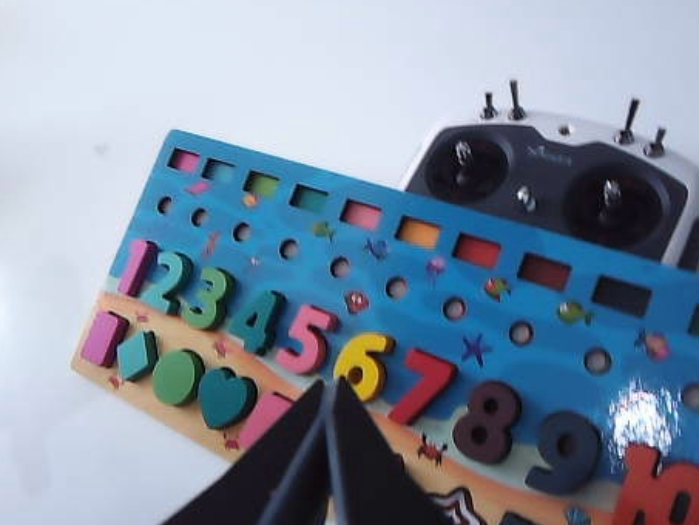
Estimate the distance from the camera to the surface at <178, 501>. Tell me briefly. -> Around 41.4 cm.
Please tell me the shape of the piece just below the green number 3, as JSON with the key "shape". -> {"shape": "circle"}
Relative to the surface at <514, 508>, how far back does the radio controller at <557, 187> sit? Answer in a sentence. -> Depth difference is 5.7 cm.
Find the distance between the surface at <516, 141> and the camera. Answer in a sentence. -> That's 41.3 cm.
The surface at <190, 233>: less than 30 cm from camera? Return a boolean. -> False
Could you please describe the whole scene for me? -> A colourful wooden number puzzle board with an underwater and beach design lies at an angle on a white surface. It holds raised numbers, with shaped pieces below them and rows of holes above. A radio controller with two sticks and several switches sits behind it, and dark gripper fingers reach in from the bottom of the view.
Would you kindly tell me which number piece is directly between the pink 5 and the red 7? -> The yellow 6 is between them.
